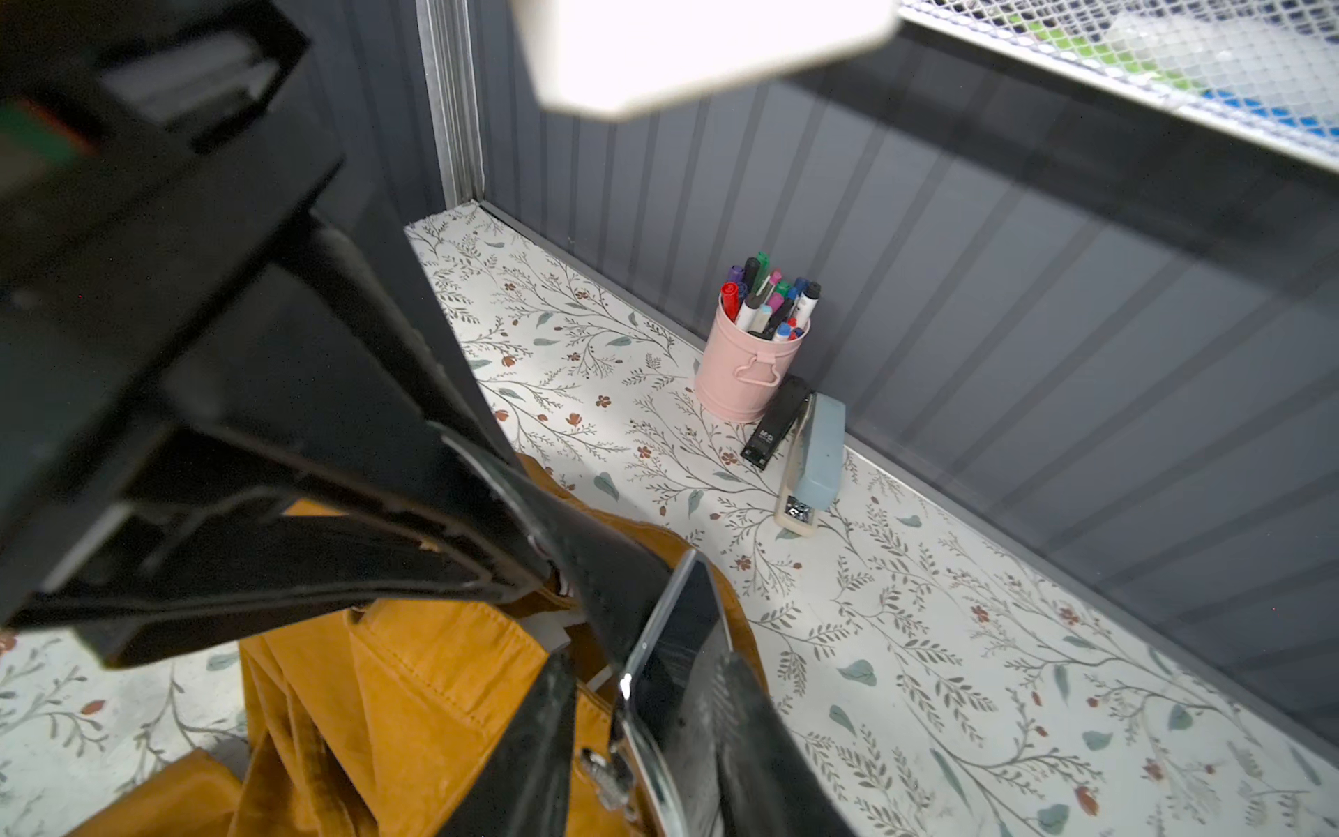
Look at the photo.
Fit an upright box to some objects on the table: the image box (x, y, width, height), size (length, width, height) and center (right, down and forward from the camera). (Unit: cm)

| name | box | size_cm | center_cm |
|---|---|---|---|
| blue stapler | [775, 393, 70, 143] | [13.1, 4.1, 6.3] | [14.3, 3.8, 48.0] |
| pink metal pen cup | [695, 301, 109, 122] | [8.6, 2.8, 11.1] | [7.1, -4.1, 49.8] |

